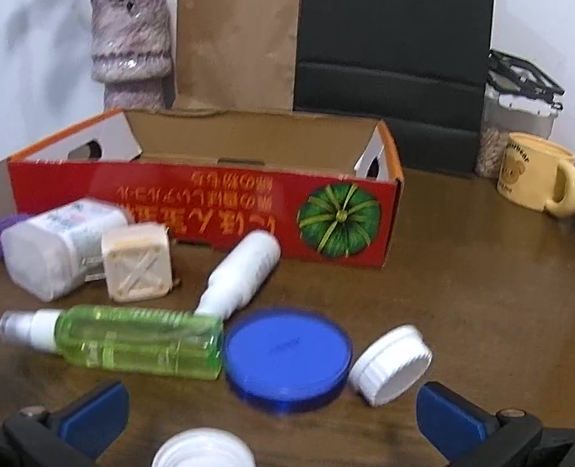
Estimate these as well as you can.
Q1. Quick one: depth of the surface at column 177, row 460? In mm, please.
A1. 154

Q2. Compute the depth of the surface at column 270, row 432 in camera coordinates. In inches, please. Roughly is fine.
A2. 7

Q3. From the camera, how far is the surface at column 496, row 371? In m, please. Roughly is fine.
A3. 0.23

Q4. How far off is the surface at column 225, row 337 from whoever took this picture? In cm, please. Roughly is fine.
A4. 23

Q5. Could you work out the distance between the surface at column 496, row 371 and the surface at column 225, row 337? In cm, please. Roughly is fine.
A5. 16

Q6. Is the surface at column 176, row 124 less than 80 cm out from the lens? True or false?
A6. True

